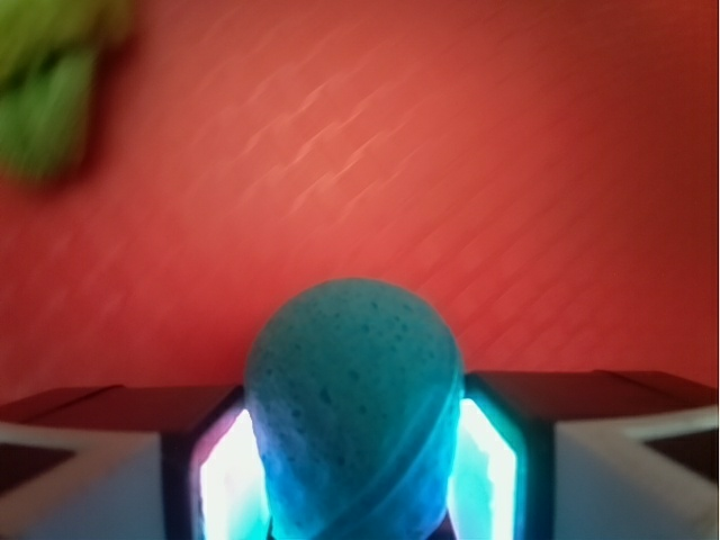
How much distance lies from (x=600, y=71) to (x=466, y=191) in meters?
0.054

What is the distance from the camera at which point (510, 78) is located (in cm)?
9.7

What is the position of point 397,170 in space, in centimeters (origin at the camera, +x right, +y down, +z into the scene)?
(1.4, -2.7, 9.6)

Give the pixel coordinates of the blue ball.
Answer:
[354,405]

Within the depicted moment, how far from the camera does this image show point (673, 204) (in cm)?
9.7

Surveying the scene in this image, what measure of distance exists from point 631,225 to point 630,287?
0.017m

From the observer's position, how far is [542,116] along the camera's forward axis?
0.322ft

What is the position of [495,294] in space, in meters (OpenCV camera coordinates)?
(0.041, 0.005, 0.099)

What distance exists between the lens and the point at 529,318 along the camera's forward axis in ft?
0.326

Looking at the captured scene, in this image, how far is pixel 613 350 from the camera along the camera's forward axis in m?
0.099

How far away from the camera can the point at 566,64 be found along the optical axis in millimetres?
98

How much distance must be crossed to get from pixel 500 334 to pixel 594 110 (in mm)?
68

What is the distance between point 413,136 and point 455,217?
0.94 inches

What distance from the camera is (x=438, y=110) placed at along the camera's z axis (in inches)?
3.79

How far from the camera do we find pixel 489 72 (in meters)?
0.097
